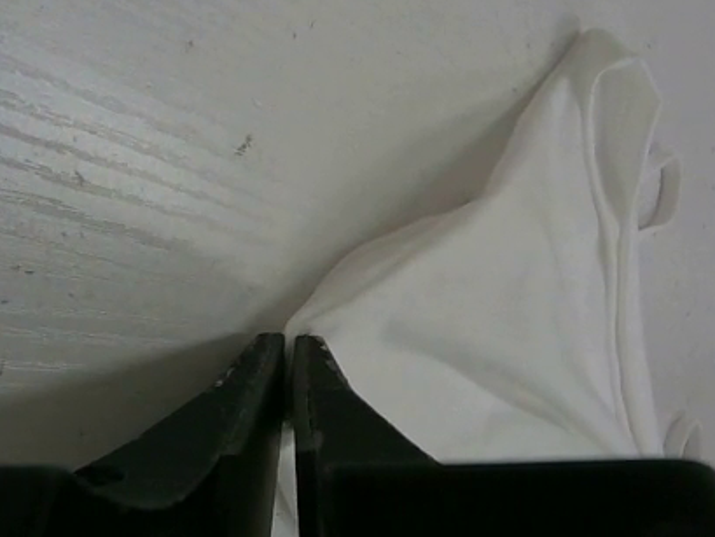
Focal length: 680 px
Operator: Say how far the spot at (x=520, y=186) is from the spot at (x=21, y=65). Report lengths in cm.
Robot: 14.9cm
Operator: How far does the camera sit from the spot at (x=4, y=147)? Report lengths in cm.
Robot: 10.6cm
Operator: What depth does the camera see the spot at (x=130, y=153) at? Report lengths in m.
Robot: 0.123m
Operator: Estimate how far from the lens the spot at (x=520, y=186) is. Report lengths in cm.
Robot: 21.4cm
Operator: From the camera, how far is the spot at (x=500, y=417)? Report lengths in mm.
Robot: 219mm
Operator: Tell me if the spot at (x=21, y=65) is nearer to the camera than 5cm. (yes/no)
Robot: no
